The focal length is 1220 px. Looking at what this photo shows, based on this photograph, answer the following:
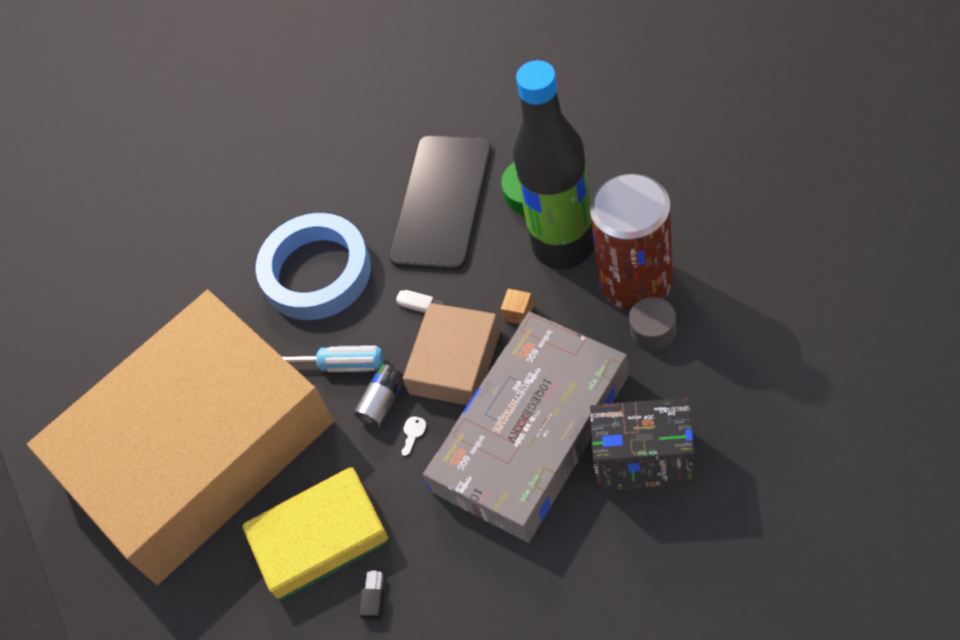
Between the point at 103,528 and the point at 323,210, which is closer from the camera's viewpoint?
the point at 103,528

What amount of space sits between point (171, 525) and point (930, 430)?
624mm

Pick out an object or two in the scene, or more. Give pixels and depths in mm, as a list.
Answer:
- screwdriver (344, 359): 1092 mm

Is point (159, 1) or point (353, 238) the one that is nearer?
point (353, 238)

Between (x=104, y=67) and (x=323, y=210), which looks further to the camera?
(x=104, y=67)

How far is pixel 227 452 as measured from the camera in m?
1.011

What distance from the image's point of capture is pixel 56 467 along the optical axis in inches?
40.51

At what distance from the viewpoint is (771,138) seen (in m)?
1.172

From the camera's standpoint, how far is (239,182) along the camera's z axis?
4.088ft

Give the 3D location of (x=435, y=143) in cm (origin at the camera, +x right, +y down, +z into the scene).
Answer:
(-4.5, -17.7, 122.2)

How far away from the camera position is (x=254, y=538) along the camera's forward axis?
39.73 inches

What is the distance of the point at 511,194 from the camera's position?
3.804 feet

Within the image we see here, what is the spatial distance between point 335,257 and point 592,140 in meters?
0.278

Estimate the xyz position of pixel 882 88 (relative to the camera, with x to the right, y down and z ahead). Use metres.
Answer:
(0.390, -0.224, 1.183)

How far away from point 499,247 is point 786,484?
0.348m

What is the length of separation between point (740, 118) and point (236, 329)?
1.720 feet

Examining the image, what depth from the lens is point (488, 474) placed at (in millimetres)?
996

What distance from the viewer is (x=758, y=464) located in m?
1.004
